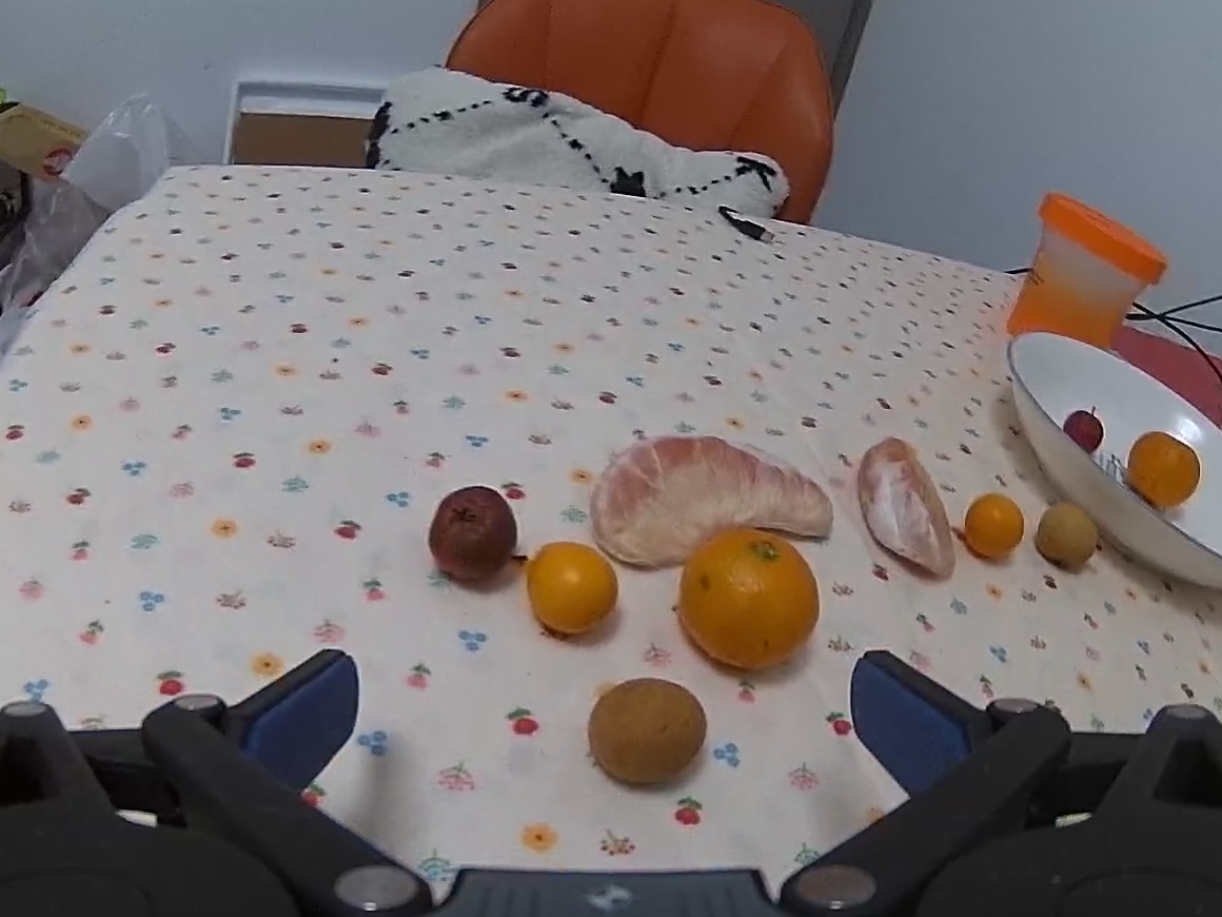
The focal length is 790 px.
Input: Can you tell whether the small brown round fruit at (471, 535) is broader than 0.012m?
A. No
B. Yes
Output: B.
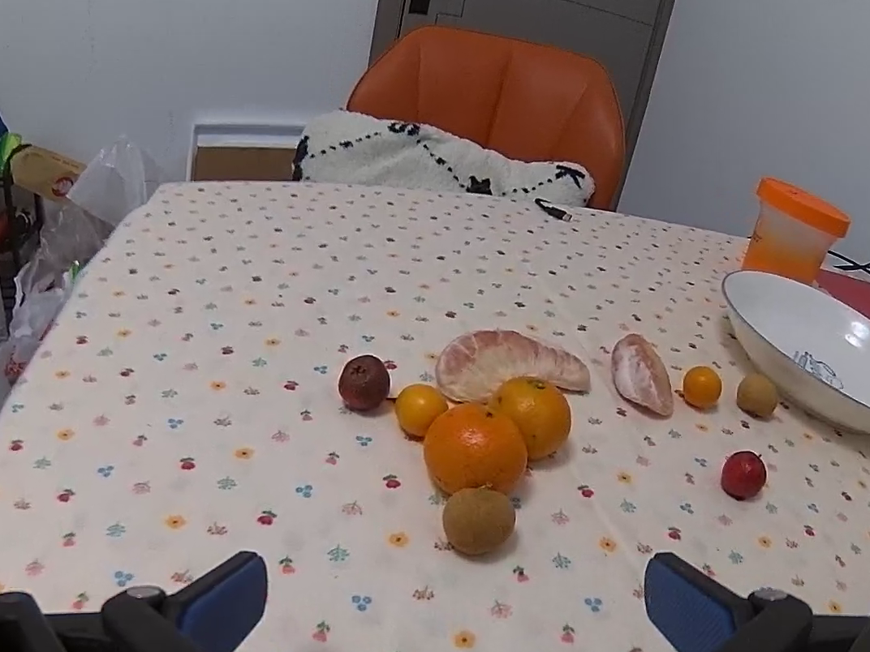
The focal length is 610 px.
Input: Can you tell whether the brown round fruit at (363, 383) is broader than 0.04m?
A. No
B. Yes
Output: A.
